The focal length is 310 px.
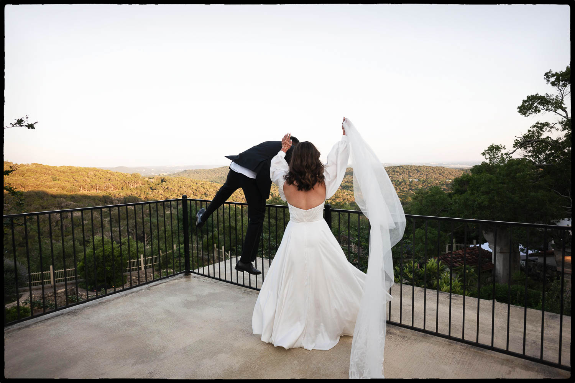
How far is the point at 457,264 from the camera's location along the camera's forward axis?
2047cm

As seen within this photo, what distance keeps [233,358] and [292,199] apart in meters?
1.39

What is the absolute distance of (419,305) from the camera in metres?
3.99

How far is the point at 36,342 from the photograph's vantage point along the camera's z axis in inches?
112

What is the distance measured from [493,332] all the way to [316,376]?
1.48 metres

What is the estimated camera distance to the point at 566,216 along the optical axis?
57.5 feet

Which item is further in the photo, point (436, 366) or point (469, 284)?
point (469, 284)

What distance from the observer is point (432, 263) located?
10.4 meters

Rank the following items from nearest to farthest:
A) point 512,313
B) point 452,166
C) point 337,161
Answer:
point 337,161 → point 512,313 → point 452,166

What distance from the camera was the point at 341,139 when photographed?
8.66 feet

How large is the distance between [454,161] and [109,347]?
120ft

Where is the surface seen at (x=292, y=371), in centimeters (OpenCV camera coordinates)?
(4, 136, 236)

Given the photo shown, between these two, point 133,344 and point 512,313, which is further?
point 512,313

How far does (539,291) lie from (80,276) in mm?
29110

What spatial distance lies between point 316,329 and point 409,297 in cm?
213

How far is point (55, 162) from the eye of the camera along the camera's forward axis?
93.4ft

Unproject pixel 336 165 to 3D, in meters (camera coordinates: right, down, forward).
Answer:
(0.42, -0.22, 2.68)

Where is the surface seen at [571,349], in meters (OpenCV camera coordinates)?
(2.02, 1.13, 2.23)

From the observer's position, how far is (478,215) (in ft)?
66.8

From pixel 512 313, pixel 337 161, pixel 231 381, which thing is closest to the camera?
pixel 231 381

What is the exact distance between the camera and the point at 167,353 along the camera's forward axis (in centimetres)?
265

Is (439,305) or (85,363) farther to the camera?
(439,305)

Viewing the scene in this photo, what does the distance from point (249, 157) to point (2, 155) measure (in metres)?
3.06
